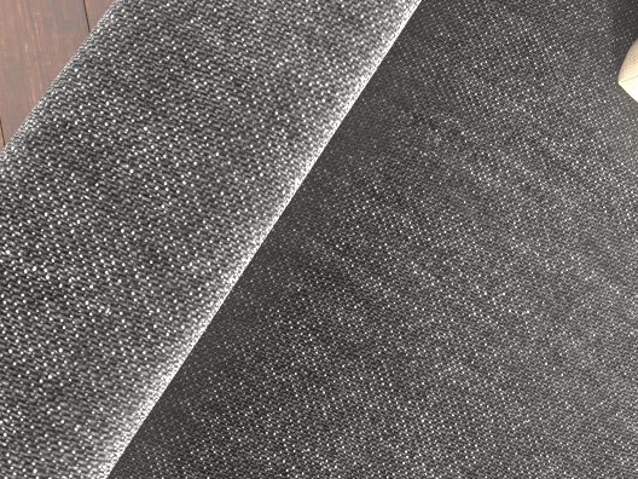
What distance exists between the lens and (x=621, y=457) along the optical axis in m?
1.16

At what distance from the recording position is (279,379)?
109 centimetres

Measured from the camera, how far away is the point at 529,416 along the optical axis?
1.14 meters

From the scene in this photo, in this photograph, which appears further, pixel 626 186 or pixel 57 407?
pixel 626 186

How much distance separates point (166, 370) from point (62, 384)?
8cm

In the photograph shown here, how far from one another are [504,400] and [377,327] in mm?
158

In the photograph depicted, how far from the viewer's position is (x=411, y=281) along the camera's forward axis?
1.12m

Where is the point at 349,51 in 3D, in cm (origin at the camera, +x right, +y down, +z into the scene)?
(2, -15, 85)

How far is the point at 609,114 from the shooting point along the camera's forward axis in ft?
3.94

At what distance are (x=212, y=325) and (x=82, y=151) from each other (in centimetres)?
35

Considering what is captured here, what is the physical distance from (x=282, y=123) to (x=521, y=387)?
467 millimetres

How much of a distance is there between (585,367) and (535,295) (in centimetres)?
9

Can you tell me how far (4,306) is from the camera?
0.76 metres

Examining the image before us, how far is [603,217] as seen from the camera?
1.19 metres

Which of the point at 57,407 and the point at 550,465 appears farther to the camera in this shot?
the point at 550,465

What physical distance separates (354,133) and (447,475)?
37 cm

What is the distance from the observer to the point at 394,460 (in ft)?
3.61

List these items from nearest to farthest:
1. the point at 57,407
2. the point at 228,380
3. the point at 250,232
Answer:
the point at 57,407 → the point at 250,232 → the point at 228,380

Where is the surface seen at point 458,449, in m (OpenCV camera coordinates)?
(0.14, 0.22, 1.12)

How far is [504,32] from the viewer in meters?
1.19

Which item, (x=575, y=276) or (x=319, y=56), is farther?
(x=575, y=276)

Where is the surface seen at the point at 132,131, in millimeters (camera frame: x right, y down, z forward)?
(-139, -81, 796)

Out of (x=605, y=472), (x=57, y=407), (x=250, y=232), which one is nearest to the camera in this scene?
(x=57, y=407)
